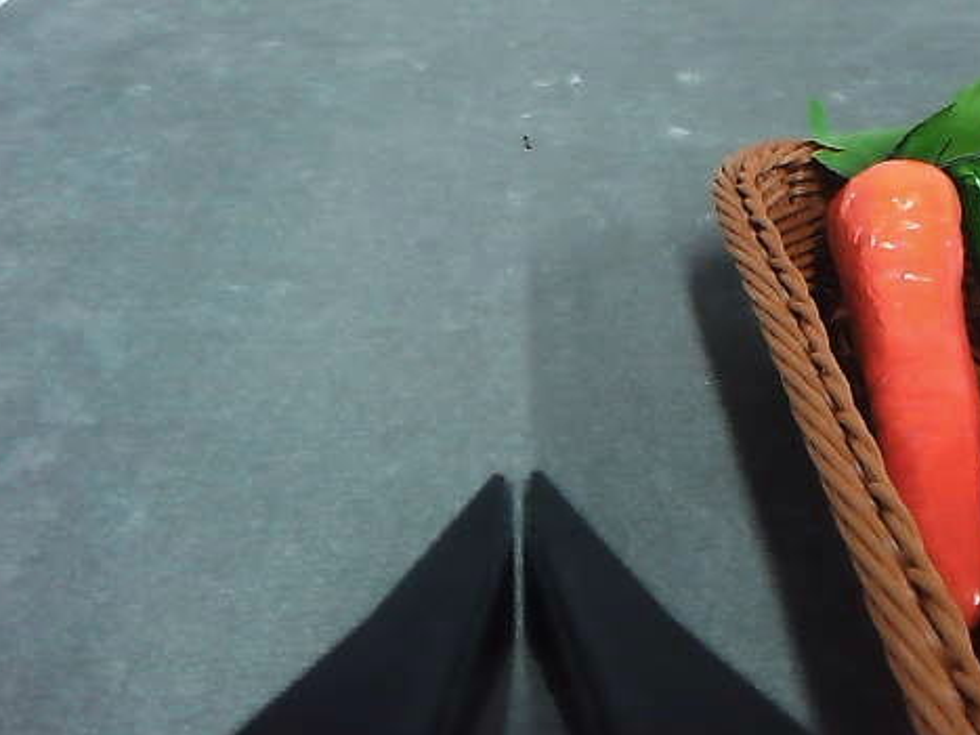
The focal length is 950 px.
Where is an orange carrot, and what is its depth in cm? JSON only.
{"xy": [897, 248], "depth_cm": 28.3}
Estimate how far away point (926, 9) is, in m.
0.665
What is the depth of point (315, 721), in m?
0.072
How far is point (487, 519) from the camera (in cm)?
11.1
